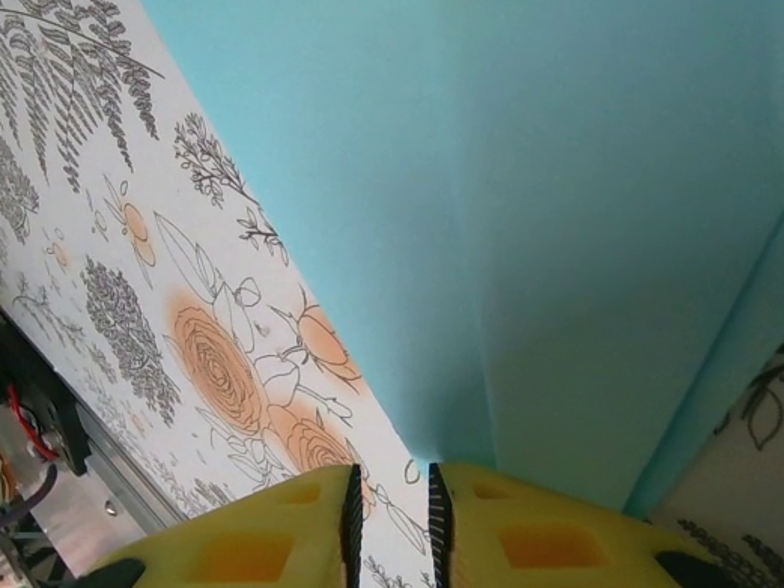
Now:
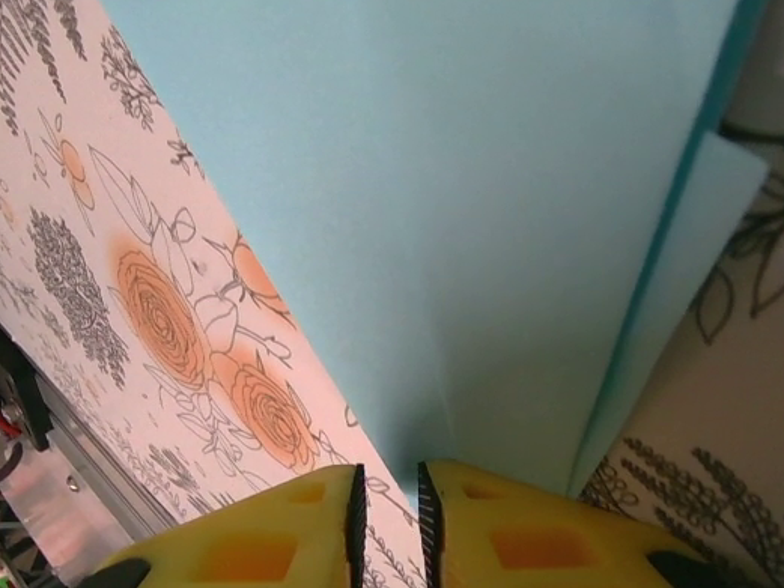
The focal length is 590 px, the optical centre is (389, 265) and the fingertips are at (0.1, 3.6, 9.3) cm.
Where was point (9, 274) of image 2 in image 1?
[57, 311]
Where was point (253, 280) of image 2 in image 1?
[318, 347]
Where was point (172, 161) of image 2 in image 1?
[240, 236]
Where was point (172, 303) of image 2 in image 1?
[231, 357]
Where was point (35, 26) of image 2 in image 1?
[107, 104]
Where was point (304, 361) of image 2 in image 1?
[366, 422]
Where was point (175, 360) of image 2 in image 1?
[230, 407]
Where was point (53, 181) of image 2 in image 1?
[113, 236]
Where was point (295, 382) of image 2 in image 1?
[355, 440]
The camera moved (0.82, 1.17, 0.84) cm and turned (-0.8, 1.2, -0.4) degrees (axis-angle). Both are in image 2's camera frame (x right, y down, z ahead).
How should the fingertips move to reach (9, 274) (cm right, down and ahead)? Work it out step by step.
Match in image 1: (57, 311)
Lens distortion: small
Without the rotation = (57, 311) rotated by (0.8, -1.2, 0.4) degrees = (41, 301)
Disparity in x = 41 − 9 = 32 px
Pixels from centre = 41 − 389 = -348 px
Depth = (focal length × move right − pixels from centre × move ahead) ÷ disparity = (590 × 0.82 − (-348) × 0.84) ÷ 32 = (483.8 − (-292.32)) ÷ 32 = 776.12 ÷ 32 = 24.3 cm
Right of the camera ≈ -15.9 cm
Down from the camera ≈ 0.4 cm
Offset = (right, down, depth) − fingertips = (-15.9, 0.4, 24.3) − (0.1, 3.6, 9.3) = (-16.0, -3.2, 15.0) cm
Would the fingertips close on that exact spot? no
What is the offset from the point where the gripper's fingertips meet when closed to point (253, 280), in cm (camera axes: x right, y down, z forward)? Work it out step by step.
Match in image 1: (318, 347)
Lens distortion: small
Without the rotation = (318, 347) rotated by (0.8, -1.2, 0.4) degrees = (305, 338)
Disparity in y = 338 − 280 = 58 px
Pixels from centre = 338 − 265 = 73 px
Depth = (focal length × move down − pixels from centre × move ahead) ÷ disparity = (590 × 1.17 − 73 × 0.84) ÷ 58 = (690.3 − 61.32) ÷ 58 = 628.98 ÷ 58 = 10.8 cm
Right of the camera = (x − centre x) × depth ÷ focal length = (253 − 389) × 10.8 ÷ 590 = -2.5 cm
Down from the camera = (y − centre y) × depth ÷ focal length = (280 − 265) × 10.8 ÷ 590 = 0.3 cm
Offset = (right, down, depth) − fingertips = (-2.5, 0.3, 10.8) − (0.1, 3.6, 9.3) = (-2.6, -3.3, 1.5) cm
Would the fingertips close on that exact spot? no
